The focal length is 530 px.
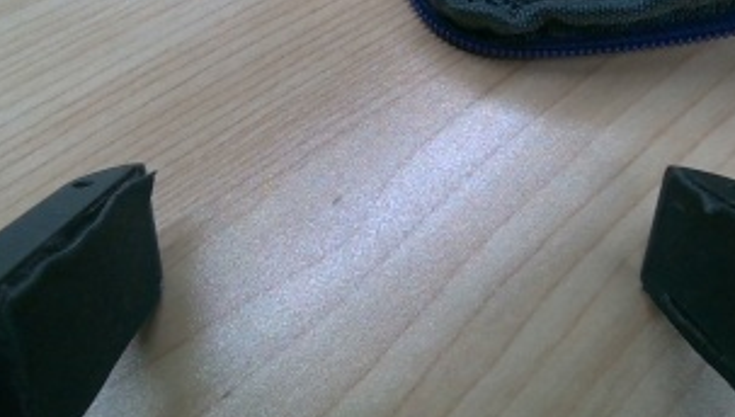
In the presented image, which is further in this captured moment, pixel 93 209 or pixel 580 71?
pixel 580 71

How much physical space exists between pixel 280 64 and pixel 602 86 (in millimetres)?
71

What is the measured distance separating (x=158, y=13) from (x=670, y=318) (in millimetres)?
123

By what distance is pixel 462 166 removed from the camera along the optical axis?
10.7 cm

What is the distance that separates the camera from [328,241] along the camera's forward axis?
10.1 cm

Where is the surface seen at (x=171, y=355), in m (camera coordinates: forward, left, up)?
(0.093, 0.034, -0.026)

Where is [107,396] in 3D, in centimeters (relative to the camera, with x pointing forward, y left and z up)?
(9.0, 4.4, -3.2)

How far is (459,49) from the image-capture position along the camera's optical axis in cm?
11.8

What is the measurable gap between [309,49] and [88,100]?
4.9 centimetres

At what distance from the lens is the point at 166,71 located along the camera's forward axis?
115 millimetres

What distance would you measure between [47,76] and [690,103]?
0.141 m

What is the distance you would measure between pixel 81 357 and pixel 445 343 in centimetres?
5.7

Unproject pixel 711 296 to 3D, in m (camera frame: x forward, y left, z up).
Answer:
(0.075, -0.050, -0.013)

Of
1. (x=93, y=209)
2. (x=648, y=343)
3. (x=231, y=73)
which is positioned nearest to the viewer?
(x=93, y=209)

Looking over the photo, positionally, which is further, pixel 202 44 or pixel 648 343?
pixel 202 44

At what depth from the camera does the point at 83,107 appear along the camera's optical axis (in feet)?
0.366

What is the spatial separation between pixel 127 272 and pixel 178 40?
0.063 metres

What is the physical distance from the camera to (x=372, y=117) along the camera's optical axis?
111 millimetres

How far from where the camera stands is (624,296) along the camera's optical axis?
0.319 ft

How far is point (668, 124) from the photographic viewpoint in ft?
0.366

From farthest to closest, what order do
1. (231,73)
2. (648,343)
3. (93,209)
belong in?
(231,73) → (648,343) → (93,209)

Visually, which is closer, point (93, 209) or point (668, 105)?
point (93, 209)

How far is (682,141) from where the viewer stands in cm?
11.0
